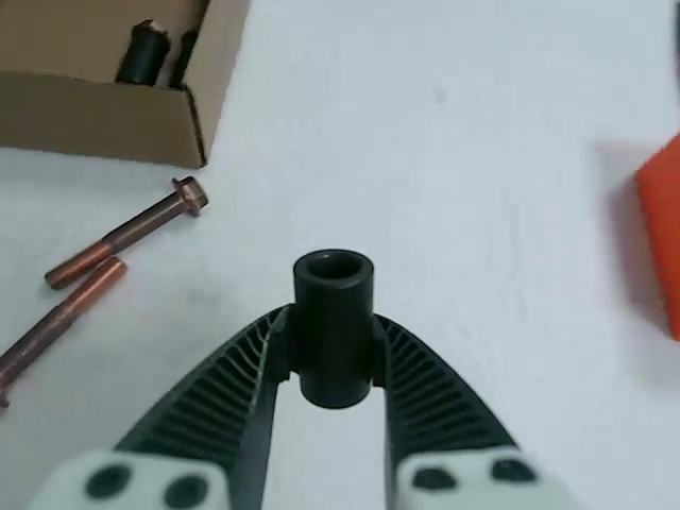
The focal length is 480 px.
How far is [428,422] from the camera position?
90 millimetres

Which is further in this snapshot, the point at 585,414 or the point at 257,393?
the point at 585,414

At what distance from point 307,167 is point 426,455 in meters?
0.192

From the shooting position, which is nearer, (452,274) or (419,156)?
(452,274)

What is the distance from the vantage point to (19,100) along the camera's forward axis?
209mm

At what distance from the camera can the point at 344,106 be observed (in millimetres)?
273

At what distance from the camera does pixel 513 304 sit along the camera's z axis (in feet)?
0.744

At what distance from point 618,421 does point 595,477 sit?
0.027 meters

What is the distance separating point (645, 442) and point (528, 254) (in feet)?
0.312

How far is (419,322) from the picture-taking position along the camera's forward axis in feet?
0.715

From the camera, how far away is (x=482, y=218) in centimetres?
24.8

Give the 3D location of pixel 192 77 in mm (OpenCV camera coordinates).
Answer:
(-65, -74, 198)

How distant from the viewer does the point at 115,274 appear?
0.207 metres

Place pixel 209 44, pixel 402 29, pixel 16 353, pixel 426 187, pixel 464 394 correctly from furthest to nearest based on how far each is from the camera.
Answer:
pixel 402 29 > pixel 426 187 > pixel 209 44 > pixel 16 353 > pixel 464 394

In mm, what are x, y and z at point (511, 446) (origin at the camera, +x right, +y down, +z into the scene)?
(28, 33, 82)

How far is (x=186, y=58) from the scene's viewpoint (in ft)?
0.826

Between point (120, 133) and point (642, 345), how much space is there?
261 millimetres
